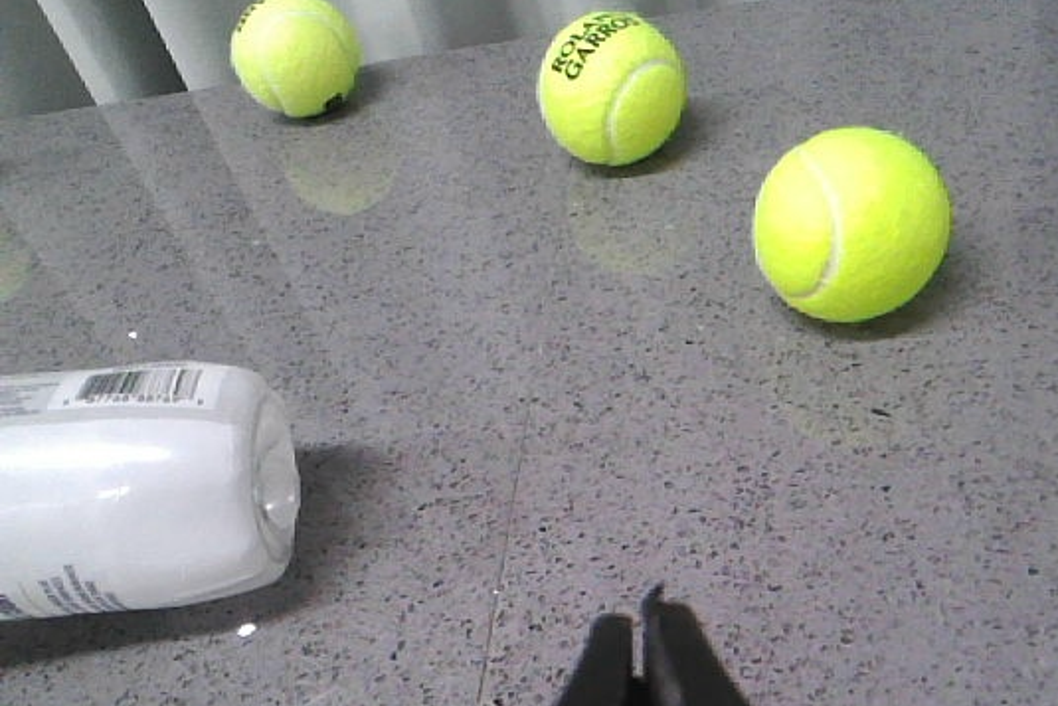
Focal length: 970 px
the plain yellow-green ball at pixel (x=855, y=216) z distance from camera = 32 cm
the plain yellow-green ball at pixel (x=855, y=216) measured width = 7 cm
